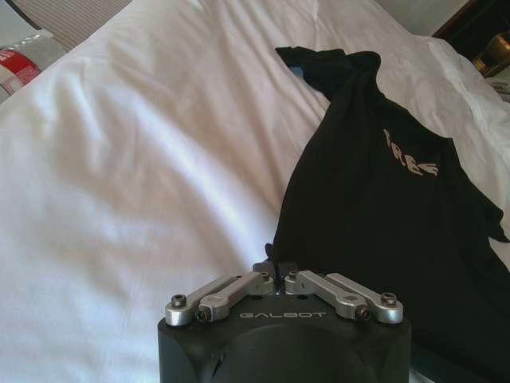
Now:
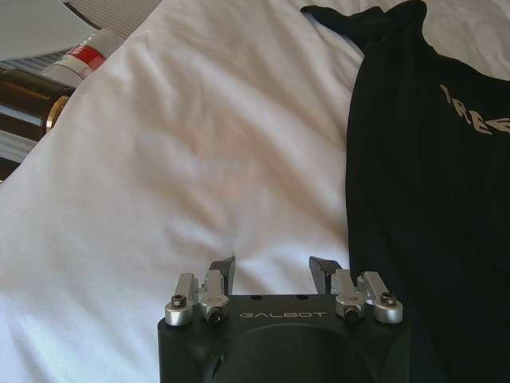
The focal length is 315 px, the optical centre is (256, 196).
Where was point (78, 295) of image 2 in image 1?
out of view
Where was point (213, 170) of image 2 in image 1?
[135, 233]
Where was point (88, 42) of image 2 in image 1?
[19, 47]
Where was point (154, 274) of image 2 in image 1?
[45, 361]
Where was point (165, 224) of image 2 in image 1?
[68, 299]
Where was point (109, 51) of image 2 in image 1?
[45, 62]
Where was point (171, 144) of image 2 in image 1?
[91, 201]
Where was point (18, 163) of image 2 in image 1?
out of view
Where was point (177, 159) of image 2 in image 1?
[94, 220]
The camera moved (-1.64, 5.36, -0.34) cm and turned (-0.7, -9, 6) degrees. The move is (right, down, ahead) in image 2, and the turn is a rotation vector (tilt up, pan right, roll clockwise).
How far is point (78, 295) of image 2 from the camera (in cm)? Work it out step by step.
Same point in image 1: out of view, so can't triangulate
Depth ≈ 18.3 cm
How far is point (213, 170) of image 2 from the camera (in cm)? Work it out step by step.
Same point in image 1: (135, 233)
Lens distortion: small
Without the rotation = (135, 233) rotated by (0.7, 9, -6) degrees = (193, 237)
Shift in y = 237 - 170 = 67 px
Pixels from centre = 237 - 196 = 41 px
Depth = (focal length × move down - pixels from centre × move ahead) / shift = (315 × 5.36 - 41 × (-0.34)) / 67 = (1688.4 - (-13.94)) / 67 = 1702.34 / 67 = 25.4 cm
